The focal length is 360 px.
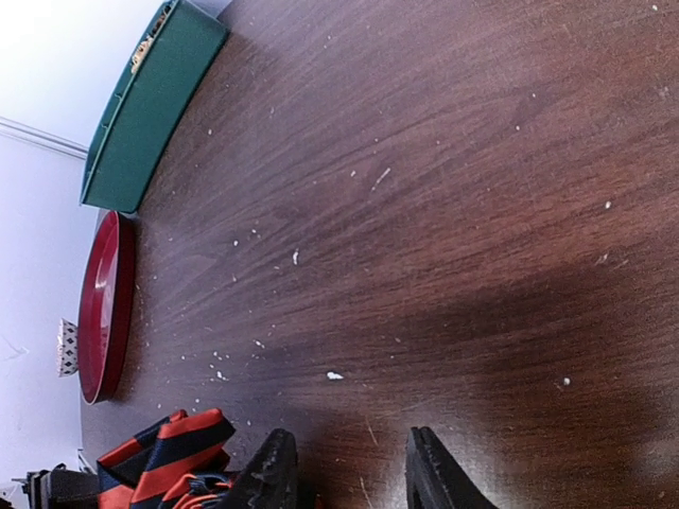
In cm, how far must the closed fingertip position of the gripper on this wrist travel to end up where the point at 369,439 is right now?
5.5

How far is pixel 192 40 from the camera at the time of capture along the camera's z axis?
353 mm

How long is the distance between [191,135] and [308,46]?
0.187 metres

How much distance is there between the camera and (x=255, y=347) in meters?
0.204

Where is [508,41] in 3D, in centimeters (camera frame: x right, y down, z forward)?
(7.6, -9.7, 13.5)

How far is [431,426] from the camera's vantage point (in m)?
0.125

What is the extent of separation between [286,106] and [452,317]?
0.189m

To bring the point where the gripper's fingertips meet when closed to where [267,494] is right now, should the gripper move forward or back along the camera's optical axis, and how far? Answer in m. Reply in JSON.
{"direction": "back", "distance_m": 0.027}

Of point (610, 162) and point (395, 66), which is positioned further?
point (395, 66)

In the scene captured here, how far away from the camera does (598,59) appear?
0.347 ft

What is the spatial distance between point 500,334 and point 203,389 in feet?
0.686

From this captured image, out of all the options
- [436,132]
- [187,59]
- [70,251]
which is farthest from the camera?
[70,251]

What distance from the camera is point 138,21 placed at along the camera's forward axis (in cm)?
47.0

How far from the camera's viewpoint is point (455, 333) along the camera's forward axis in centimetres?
12.8

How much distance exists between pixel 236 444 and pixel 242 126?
0.791ft

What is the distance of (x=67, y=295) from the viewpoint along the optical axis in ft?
2.140

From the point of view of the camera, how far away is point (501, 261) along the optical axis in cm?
12.2

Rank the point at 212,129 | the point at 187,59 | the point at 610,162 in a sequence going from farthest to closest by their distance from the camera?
the point at 187,59 > the point at 212,129 > the point at 610,162

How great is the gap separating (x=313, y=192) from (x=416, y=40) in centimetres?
10.5

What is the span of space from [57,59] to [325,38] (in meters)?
0.663

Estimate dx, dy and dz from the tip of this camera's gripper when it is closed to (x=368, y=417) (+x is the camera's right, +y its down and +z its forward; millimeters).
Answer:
(9, 16, 52)

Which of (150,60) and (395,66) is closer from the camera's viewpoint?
(395,66)

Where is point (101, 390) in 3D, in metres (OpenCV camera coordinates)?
(-0.305, 0.174, 0.357)

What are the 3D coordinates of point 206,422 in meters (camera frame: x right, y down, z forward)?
(-0.055, 0.068, 0.125)

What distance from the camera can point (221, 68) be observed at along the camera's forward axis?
36.3 cm

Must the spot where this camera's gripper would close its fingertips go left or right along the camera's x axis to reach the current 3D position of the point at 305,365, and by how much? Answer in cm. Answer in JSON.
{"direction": "left", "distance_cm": 2.1}

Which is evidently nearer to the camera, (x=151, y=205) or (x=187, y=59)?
(x=187, y=59)
